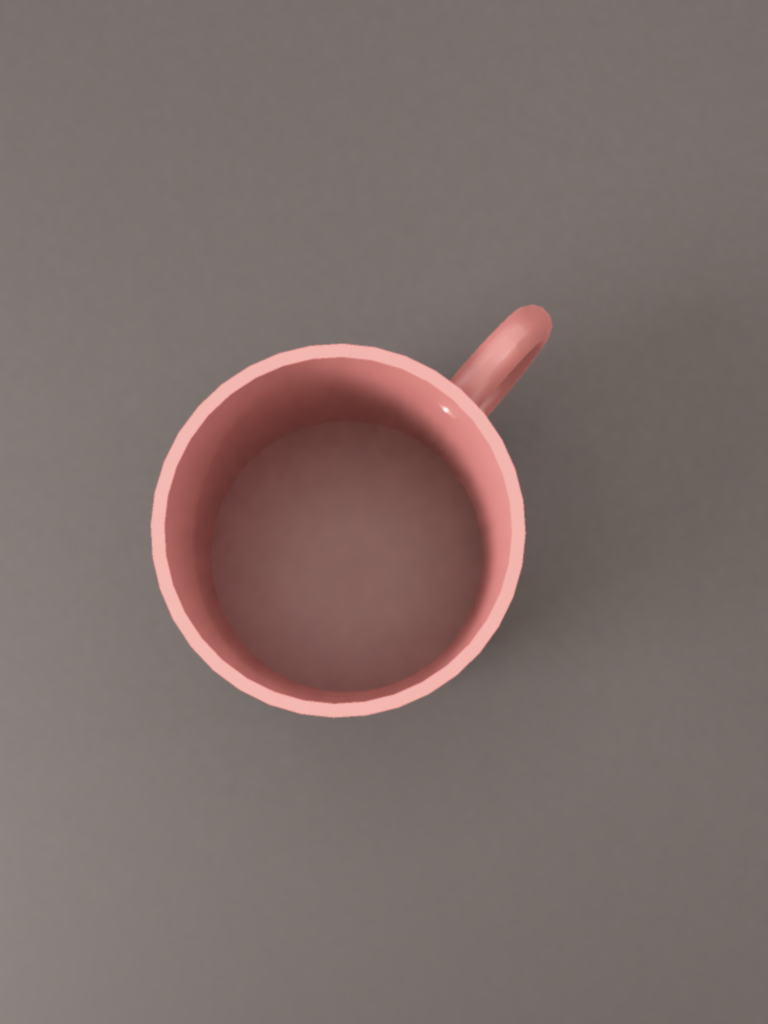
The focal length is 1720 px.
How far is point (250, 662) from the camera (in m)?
0.458
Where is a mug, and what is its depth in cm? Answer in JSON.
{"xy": [346, 522], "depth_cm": 50.3}
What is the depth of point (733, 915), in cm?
49.9
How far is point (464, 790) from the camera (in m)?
0.501
